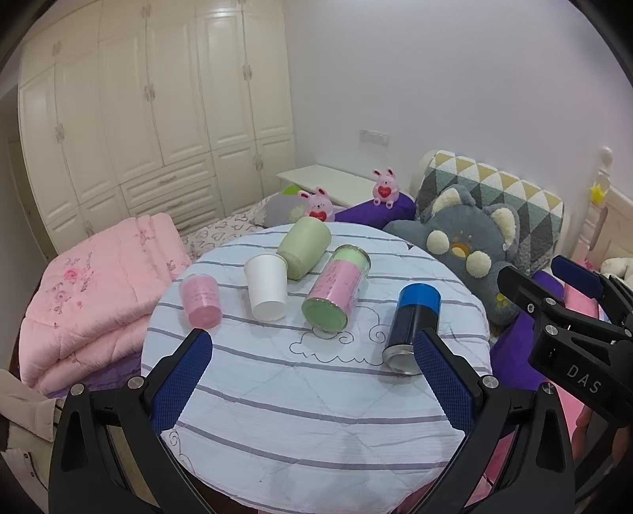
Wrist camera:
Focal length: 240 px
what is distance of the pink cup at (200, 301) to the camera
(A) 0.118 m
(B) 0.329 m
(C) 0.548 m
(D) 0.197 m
(B)
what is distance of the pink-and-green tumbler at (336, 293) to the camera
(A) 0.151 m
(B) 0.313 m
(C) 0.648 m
(B)
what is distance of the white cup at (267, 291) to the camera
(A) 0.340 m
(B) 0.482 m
(A)
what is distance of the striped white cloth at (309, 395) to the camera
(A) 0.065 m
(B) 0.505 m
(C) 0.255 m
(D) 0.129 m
(C)
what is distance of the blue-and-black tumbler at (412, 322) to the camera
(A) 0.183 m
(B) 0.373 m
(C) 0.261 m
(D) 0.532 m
(C)
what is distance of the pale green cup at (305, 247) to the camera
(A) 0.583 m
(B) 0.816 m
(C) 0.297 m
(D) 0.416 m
(D)
